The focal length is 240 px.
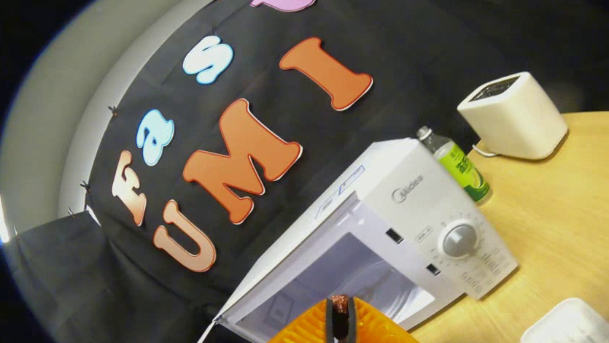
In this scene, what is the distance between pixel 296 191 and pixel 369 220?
0.491 meters

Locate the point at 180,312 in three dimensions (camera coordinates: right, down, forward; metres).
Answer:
(-0.608, 0.695, 0.776)

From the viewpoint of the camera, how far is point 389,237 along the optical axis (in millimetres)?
221

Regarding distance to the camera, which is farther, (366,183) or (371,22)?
(371,22)

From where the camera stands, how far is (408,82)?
0.613m

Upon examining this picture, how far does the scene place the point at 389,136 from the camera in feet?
2.098

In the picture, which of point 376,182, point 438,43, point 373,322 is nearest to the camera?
point 373,322

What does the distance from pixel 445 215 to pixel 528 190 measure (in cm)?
27.1

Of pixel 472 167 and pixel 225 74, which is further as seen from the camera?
pixel 225 74

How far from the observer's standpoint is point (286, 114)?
0.689 metres

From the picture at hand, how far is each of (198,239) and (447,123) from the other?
0.966 metres

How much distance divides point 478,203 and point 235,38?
93.5cm

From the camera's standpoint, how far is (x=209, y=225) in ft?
2.541

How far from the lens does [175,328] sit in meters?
0.748

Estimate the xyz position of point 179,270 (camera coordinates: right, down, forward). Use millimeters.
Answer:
(-552, 450, 813)

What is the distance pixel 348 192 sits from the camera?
0.778 ft

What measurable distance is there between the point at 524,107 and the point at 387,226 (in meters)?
0.333

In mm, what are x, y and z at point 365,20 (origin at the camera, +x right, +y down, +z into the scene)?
(174, -587, 617)

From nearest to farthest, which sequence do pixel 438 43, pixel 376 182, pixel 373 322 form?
pixel 373 322 → pixel 376 182 → pixel 438 43

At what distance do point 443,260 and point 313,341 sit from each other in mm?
187

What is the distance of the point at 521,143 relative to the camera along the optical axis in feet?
0.946

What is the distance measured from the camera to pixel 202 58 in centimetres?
73.1

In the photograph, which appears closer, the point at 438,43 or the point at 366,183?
the point at 366,183
